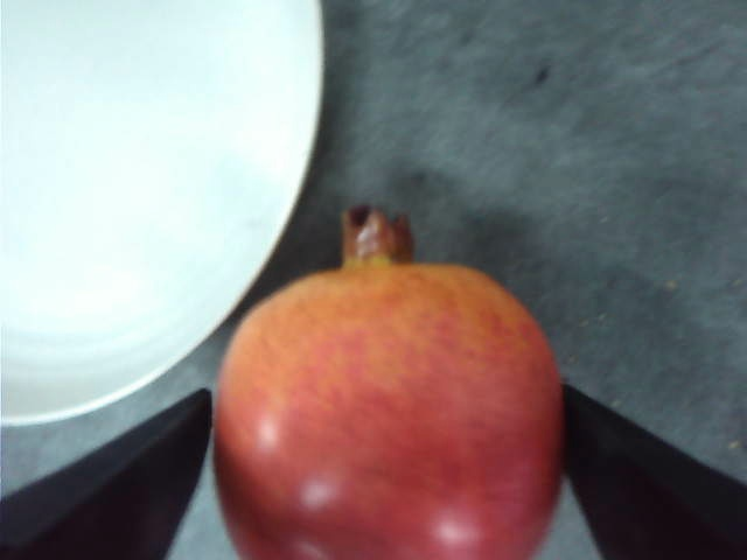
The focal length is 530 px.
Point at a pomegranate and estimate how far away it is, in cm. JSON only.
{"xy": [390, 407], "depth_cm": 8.6}
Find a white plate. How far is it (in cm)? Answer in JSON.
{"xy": [159, 119], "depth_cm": 16.7}
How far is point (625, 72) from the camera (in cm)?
14.4
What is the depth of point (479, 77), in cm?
15.1
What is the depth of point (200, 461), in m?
0.12
